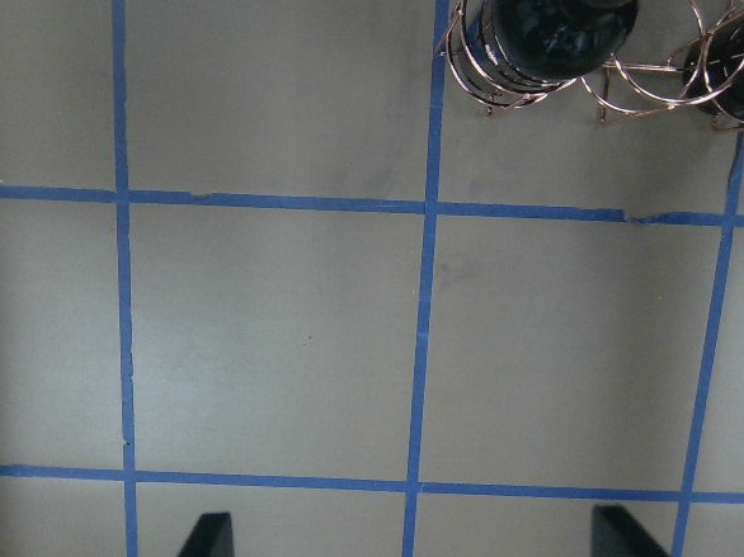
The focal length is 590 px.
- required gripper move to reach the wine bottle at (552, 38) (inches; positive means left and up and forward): [-3.0, 6.8, 5.3]
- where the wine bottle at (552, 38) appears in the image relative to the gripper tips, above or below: above
